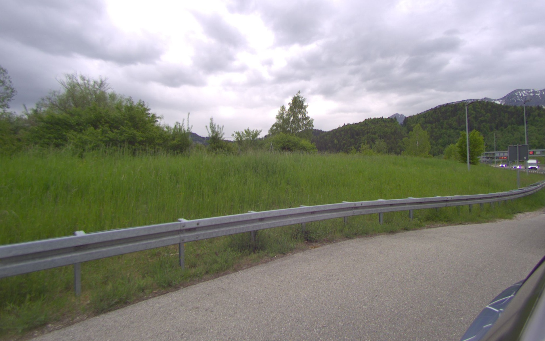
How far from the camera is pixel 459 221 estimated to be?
8.30 metres

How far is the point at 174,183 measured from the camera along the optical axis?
7.35 m

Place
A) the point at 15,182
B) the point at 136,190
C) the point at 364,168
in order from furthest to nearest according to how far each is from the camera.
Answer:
the point at 364,168 → the point at 136,190 → the point at 15,182

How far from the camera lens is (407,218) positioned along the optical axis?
784 centimetres

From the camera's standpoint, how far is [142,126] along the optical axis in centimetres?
1287

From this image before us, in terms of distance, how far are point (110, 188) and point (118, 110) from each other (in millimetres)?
6855

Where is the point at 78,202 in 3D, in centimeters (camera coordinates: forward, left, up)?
(601, 406, -73)

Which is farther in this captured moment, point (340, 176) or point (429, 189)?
point (429, 189)

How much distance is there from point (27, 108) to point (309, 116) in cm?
3732

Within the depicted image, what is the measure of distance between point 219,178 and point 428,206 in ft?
20.0

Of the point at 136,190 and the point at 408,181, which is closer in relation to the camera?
the point at 136,190

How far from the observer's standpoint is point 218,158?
10.6m

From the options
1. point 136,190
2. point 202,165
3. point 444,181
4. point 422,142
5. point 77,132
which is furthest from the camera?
point 422,142

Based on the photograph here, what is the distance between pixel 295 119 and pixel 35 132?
3699cm

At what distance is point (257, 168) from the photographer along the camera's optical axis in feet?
33.4

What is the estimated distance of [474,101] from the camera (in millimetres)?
23843

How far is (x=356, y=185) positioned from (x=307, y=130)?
3476 centimetres

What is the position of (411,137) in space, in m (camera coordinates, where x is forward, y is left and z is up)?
(60.97, -30.84, 6.15)

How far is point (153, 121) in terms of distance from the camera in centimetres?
1413

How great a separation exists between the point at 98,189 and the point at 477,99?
28.0 meters

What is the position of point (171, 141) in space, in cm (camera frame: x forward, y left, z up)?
(1431, 495, 126)

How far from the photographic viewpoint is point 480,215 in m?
9.01

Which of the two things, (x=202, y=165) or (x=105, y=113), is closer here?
(x=202, y=165)
